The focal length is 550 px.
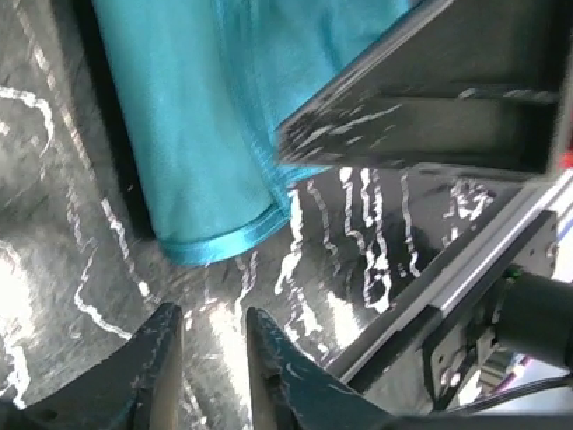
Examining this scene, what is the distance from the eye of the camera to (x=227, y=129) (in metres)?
0.201

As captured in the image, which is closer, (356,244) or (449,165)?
(449,165)

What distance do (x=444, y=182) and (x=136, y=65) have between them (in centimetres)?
24.6

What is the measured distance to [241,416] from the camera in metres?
0.270

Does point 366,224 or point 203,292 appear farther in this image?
point 366,224

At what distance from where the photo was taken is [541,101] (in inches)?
6.26

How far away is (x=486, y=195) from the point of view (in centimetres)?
41.4

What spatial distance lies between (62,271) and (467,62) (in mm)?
147

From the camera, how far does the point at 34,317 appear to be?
18.1cm

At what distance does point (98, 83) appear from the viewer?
184mm

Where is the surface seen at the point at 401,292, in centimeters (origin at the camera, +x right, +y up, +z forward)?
(7.2, -4.9, 35.5)

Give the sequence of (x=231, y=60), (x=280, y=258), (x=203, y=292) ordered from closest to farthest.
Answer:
(x=231, y=60), (x=203, y=292), (x=280, y=258)

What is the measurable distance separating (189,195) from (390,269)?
0.606 ft

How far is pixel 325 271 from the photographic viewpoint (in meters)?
0.295

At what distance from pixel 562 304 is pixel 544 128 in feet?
0.939

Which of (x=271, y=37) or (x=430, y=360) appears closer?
(x=271, y=37)

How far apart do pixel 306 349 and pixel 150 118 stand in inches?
6.61

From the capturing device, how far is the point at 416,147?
0.173 metres

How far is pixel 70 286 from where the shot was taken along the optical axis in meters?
0.189

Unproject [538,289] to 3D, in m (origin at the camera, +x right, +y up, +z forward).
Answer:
(0.185, -0.055, 0.421)

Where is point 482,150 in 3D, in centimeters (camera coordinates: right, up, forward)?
(5.8, 1.9, 17.2)

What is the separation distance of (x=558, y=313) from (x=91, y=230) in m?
0.341

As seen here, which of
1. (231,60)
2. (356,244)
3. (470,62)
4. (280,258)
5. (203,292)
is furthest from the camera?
(356,244)
